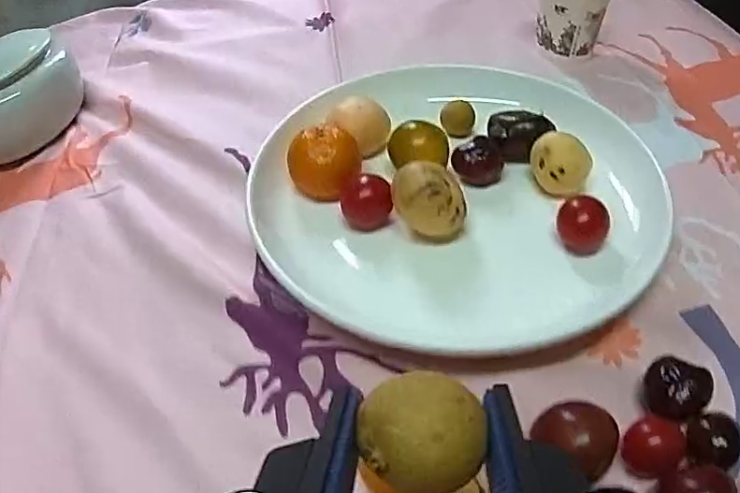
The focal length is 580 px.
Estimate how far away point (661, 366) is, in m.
0.259
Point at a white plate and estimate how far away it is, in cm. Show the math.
Position in the image: (499, 290)
Opposite edges: (247, 211), (672, 211)
Size in pixels = 672 − 247 = 425 px
Physical size ≈ 24.7 cm
Depth = focal length × physical size / size in pixels = 580 × 24.7 / 425 = 33.7 cm
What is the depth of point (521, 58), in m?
0.490
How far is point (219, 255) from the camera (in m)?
0.335
